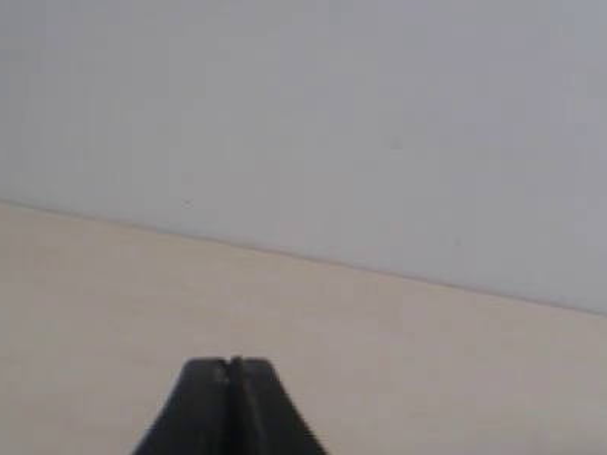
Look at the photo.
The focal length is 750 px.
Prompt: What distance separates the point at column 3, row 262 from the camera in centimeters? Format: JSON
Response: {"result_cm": 58.2}

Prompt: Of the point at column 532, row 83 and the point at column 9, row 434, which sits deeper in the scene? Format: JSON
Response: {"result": "point at column 532, row 83"}

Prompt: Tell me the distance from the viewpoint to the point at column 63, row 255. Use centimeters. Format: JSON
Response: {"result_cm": 61.2}

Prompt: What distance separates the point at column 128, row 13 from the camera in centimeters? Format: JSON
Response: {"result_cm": 60.1}

